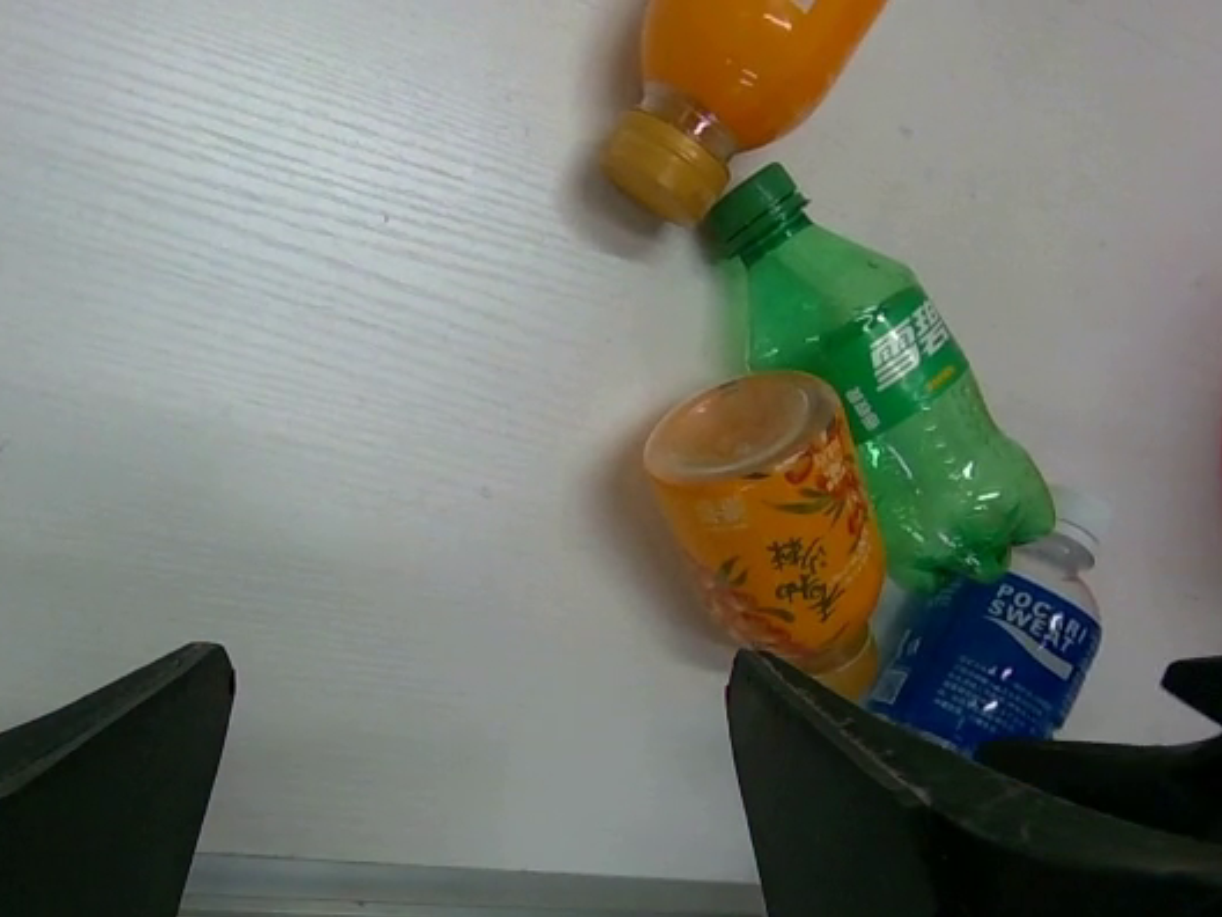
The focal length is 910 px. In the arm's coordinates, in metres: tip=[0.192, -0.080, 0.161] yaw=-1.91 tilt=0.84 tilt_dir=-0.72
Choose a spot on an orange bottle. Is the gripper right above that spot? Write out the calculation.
Orange bottle: at (739, 70)
Spot straight below the gripper: (314, 563)
Error right in the picture ≈ 0.119 m
Error up in the picture ≈ 0.148 m
Picture right, in the arm's axes = (cos(yaw), sin(yaw)) = (cos(-1.91), sin(-1.91)) = (-0.333, -0.943)
Picture up, in the arm's axes = (-sin(yaw), cos(yaw)) = (0.943, -0.333)
Move = error right × picture right + error up × picture up = 0.119 × (-0.333, -0.943) + 0.148 × (0.943, -0.333) = (0.100, -0.162) m
Goal = tip + move = (0.192, -0.080) + (0.100, -0.162) = (0.292, -0.242) m
Distance to move = √(0.100² + (-0.162)²) = 0.190 m
Lined up (within 0.02 m)? 0.190 ≥ 0.02, so no
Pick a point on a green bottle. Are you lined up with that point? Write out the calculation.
Green bottle: at (841, 313)
Spot straight below the gripper: (314, 563)
Error right in the picture ≈ 0.167 m
Error up in the picture ≈ 0.080 m
Picture right, in the arm's axes = (cos(yaw), sin(yaw)) = (cos(-1.91), sin(-1.91)) = (-0.333, -0.943)
Picture up, in the arm's axes = (-sin(yaw), cos(yaw)) = (0.943, -0.333)
Move = error right × picture right + error up × picture up = 0.167 × (-0.333, -0.943) + 0.080 × (0.943, -0.333) = (0.020, -0.184) m
Goal = tip + move = (0.192, -0.080) + (0.020, -0.184) = (0.212, -0.264) m
Distance to move = √(0.020² + (-0.184)²) = 0.185 m
Lined up (within 0.02 m)? 0.185 ≥ 0.02, so no
